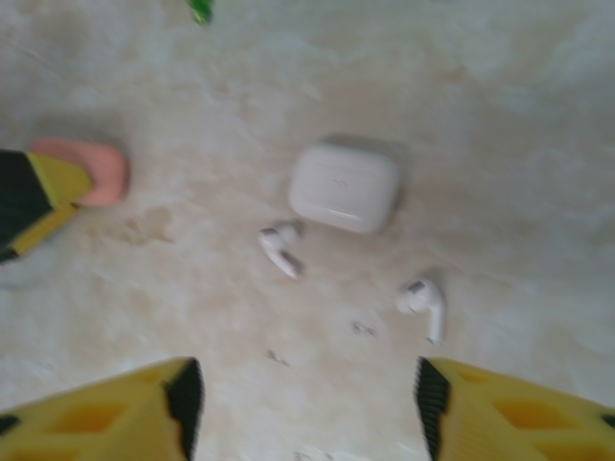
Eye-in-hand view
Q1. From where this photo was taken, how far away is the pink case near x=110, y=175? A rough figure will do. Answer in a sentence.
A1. I'd estimate 257 millimetres.

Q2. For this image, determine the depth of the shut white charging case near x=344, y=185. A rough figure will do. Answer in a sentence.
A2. It's roughly 202 millimetres from the lens.

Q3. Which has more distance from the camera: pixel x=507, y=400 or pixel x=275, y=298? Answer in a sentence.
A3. It's pixel x=275, y=298.

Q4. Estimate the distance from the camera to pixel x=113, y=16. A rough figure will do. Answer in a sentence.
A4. Pixel x=113, y=16 sits about 313 millimetres away.

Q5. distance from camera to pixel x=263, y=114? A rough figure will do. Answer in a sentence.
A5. The camera is 250 millimetres from pixel x=263, y=114.

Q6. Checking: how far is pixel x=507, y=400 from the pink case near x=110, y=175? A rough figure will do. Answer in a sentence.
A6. I'd say 264 millimetres.

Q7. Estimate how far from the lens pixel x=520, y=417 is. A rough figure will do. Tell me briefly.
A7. Depth: 71 millimetres.

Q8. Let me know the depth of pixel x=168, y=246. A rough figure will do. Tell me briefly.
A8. Maybe 257 millimetres.

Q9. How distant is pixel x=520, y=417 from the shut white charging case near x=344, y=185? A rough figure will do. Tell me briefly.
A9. Somewhere around 145 millimetres.

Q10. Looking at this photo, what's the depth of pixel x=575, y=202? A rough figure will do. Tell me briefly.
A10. 185 millimetres from the camera.

